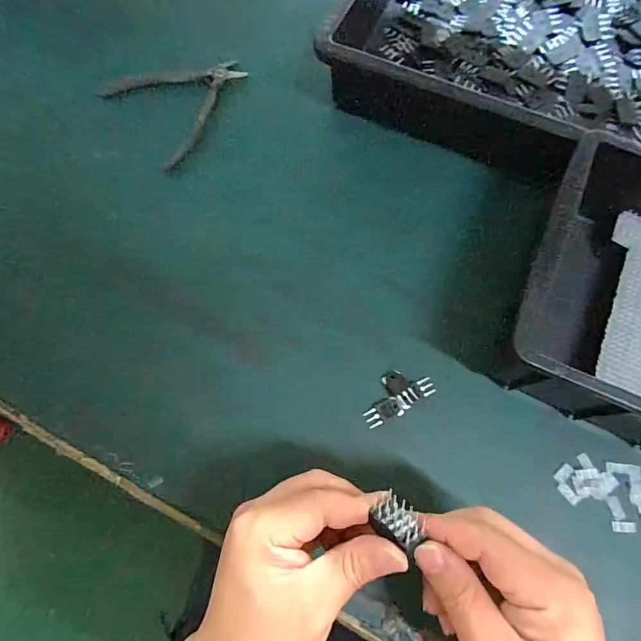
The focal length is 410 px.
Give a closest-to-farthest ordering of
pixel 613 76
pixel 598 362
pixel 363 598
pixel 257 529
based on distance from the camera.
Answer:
1. pixel 257 529
2. pixel 363 598
3. pixel 598 362
4. pixel 613 76

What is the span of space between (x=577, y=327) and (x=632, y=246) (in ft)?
0.28

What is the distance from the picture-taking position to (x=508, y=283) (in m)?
0.37

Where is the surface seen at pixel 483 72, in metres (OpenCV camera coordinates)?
(0.171, -0.259, 0.429)

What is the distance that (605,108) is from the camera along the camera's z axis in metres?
0.41

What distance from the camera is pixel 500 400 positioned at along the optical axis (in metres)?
0.34

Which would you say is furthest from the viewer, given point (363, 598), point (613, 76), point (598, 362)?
point (613, 76)

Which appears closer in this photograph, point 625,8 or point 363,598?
point 363,598

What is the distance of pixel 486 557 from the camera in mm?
208

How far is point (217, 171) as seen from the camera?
42.1 centimetres

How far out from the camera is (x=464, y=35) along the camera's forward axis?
44.8 centimetres

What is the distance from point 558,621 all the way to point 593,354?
0.681 ft

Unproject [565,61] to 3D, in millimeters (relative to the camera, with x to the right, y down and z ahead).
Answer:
(264, -279, 441)

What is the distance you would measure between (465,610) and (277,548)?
99 mm

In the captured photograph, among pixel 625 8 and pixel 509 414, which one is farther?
pixel 625 8

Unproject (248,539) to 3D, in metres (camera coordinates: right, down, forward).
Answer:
(-0.038, 0.115, 0.216)

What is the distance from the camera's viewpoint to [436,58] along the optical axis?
434 mm

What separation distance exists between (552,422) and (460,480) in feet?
0.28

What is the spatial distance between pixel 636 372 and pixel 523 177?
0.18 metres

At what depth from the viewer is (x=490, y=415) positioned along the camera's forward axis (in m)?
0.34

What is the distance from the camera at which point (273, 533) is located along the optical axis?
8.55 inches

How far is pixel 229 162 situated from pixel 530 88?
12.52 inches

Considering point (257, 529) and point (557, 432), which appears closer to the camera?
point (257, 529)
